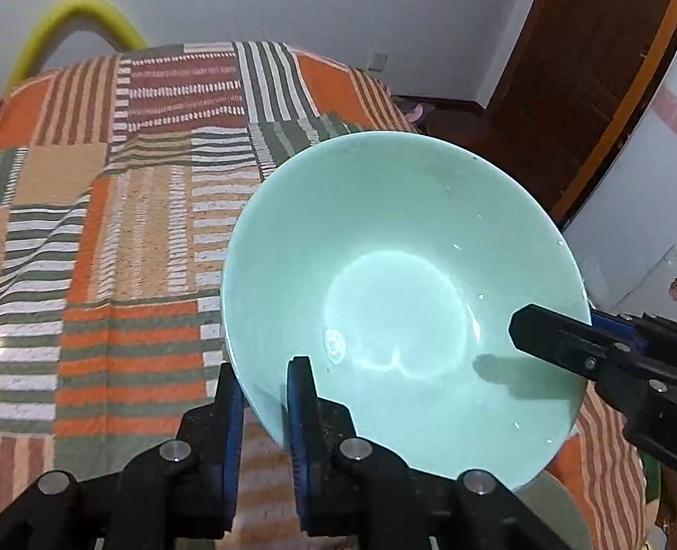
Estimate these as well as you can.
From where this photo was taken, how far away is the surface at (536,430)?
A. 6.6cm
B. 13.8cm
B.
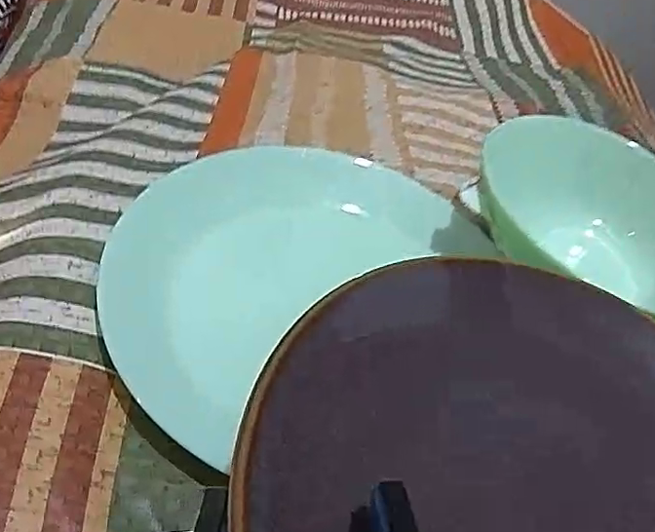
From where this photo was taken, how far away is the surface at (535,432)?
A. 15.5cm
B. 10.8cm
A.
